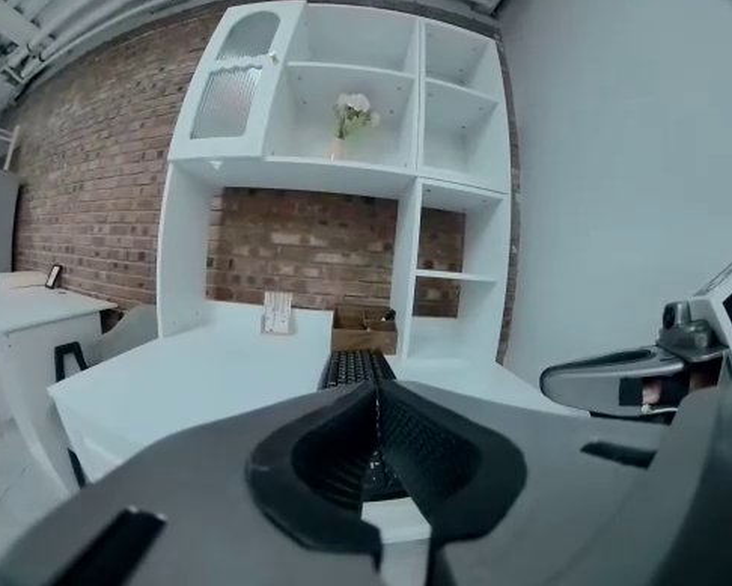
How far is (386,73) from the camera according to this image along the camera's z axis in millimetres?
481

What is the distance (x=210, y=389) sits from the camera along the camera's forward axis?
38.4 cm

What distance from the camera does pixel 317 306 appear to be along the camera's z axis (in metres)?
0.87

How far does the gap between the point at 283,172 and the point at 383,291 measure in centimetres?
55.0

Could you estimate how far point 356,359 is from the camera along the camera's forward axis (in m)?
0.60

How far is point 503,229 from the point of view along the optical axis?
58.6 cm

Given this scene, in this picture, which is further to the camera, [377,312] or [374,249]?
[374,249]

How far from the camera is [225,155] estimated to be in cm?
47.0

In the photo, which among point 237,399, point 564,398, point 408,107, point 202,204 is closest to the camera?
point 564,398

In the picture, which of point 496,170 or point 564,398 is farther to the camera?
point 496,170

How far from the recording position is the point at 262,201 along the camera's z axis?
2.604ft

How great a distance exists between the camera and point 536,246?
0.81 m

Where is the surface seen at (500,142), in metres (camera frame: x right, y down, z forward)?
(0.420, -0.461, 0.551)

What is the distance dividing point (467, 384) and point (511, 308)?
0.64 meters

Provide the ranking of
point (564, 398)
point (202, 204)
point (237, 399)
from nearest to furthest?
point (564, 398) < point (237, 399) < point (202, 204)

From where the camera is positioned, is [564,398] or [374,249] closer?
[564,398]

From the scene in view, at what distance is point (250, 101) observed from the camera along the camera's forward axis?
0.46 metres

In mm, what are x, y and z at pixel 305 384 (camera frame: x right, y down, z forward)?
(-129, 197, 466)

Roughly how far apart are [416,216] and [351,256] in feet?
1.17

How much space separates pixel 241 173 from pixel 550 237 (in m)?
1.14

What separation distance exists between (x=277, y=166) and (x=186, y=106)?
364 millimetres

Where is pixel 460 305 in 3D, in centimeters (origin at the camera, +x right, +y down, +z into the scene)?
(35.8, 5.0, 83.0)

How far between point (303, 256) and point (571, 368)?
831mm
